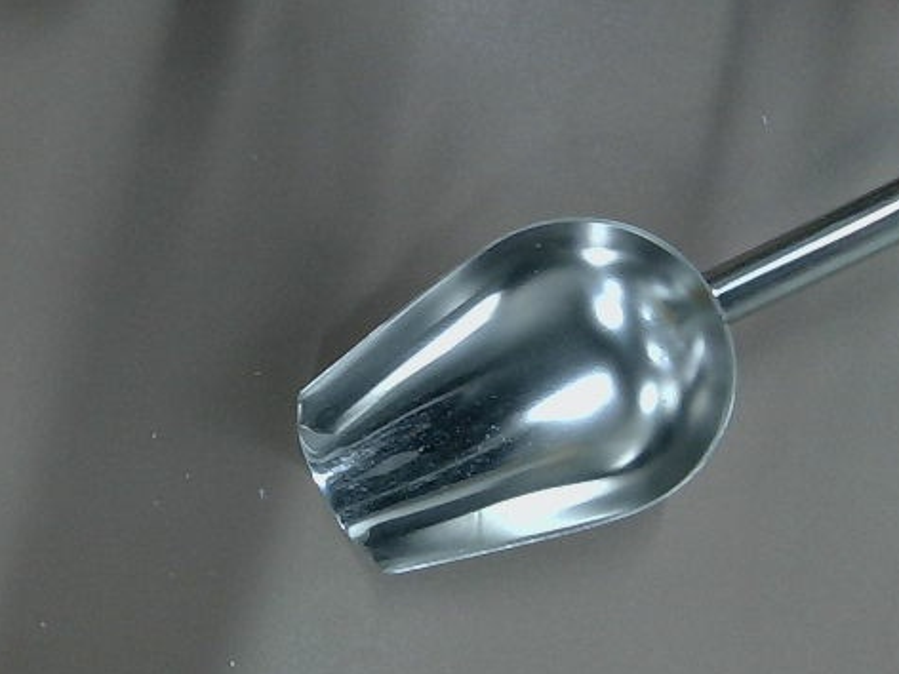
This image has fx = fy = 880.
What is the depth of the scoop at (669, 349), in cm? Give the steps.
Actual span ~ 7.7 cm
Edge pixels: (638, 229), (700, 466)
Span in the image = sqrt((700 - 638)**2 + (466 - 229)**2) = 245 px
Distance = focal length * actual span / span in the image = 880 * 7.7 / 245 = 27.7 cm
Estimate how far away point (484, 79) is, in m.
0.313
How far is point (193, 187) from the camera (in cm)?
31.4
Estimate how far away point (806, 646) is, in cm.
31.8
